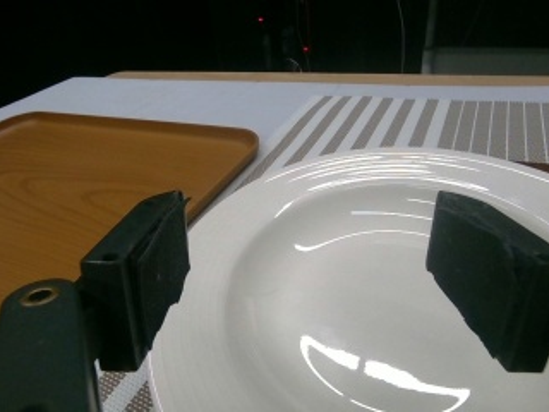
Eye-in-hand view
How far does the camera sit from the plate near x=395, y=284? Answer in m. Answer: It's roughly 0.183 metres from the lens.
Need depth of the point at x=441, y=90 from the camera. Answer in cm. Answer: Approximately 39.1 centimetres.
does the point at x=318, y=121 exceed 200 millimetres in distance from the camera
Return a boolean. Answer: true
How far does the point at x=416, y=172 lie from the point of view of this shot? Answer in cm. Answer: The camera is 22.3 centimetres from the point at x=416, y=172.
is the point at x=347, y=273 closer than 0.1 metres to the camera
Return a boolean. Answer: false
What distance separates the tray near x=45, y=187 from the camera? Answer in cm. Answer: Approximately 32.6 centimetres.
